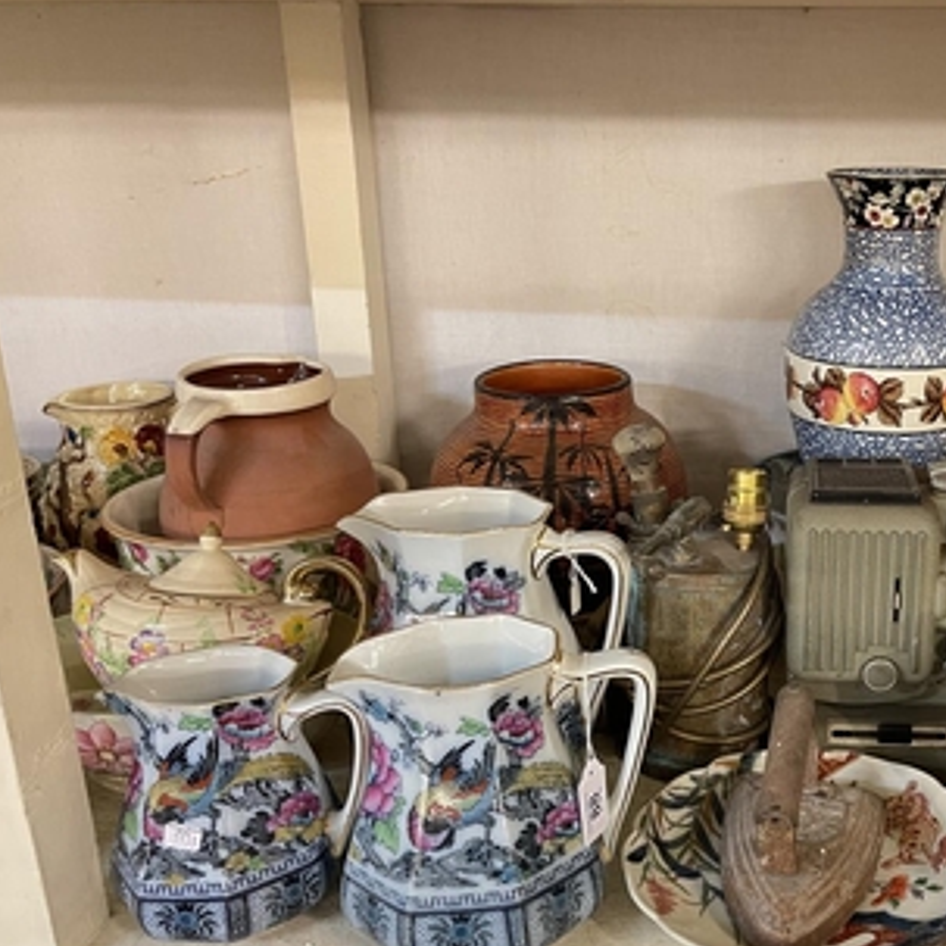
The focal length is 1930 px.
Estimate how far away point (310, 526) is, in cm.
127.9
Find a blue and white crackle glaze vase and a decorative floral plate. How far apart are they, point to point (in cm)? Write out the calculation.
Blue and white crackle glaze vase: at (888, 329), depth ~ 131.9 cm
Decorative floral plate: at (906, 878), depth ~ 114.8 cm
Offset in the image plane ~ 34.2 cm
Depth offset = 131.9 - 114.8 = 17.1 cm
Distance = sqrt(offset in the image plane**2 + depth offset**2) = sqrt(34.2**2 + 17.1**2) = 38.2 cm
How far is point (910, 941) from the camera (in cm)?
110.4
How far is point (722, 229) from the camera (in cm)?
150.2
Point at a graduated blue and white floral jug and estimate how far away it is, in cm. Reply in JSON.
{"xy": [482, 788], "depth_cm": 105.8}
